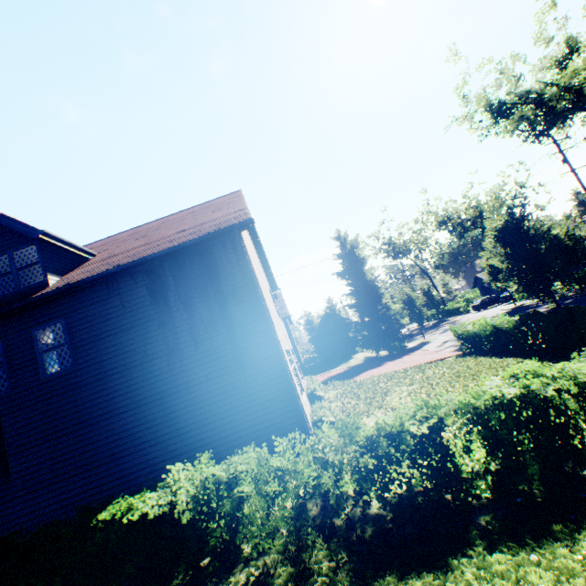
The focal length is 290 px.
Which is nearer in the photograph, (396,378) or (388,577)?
(388,577)

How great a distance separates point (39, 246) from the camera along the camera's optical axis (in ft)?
32.6

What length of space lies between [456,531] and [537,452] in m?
1.84

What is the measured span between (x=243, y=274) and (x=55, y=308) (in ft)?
19.8

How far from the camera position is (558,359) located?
1120 centimetres

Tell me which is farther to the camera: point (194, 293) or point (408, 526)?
point (194, 293)

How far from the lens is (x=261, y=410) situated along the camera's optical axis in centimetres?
853

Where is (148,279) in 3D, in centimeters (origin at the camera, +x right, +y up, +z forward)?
(-461, 42, 938)

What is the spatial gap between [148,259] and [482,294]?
6071 centimetres

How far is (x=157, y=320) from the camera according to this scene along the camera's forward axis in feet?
29.9

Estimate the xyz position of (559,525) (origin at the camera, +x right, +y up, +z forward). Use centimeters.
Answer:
(318, -277, 349)

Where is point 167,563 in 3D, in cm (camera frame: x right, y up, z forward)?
(-185, -398, 431)

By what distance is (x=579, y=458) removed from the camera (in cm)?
469

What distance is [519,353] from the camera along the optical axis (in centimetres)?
1398

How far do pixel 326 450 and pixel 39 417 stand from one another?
9113 mm

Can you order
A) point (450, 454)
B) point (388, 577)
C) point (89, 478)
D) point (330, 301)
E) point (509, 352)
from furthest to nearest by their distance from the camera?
point (330, 301), point (509, 352), point (89, 478), point (450, 454), point (388, 577)

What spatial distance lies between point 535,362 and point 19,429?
43.9 ft

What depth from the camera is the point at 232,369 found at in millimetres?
8773

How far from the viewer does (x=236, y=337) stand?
29.3 ft

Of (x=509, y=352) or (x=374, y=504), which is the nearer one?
(x=374, y=504)

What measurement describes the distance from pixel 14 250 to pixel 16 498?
761cm

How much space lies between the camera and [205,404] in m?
8.62

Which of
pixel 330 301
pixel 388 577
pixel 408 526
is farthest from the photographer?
pixel 330 301
